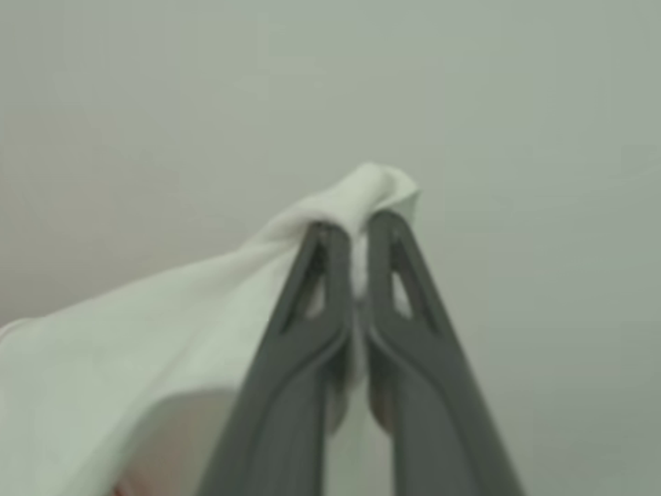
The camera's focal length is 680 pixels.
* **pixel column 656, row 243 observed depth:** 0.259 m
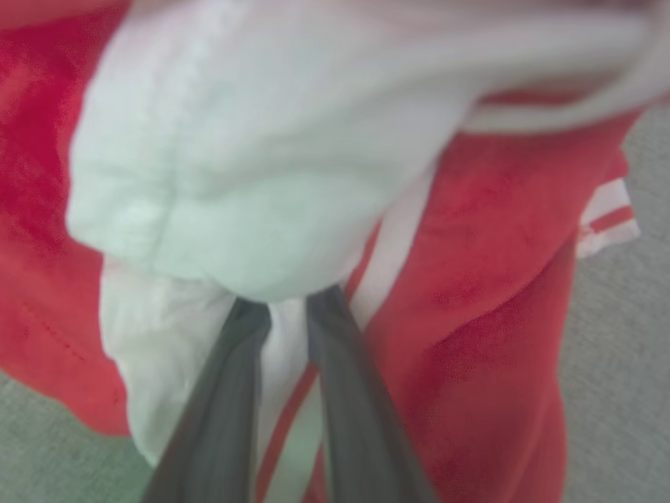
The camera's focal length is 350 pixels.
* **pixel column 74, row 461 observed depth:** 0.096 m
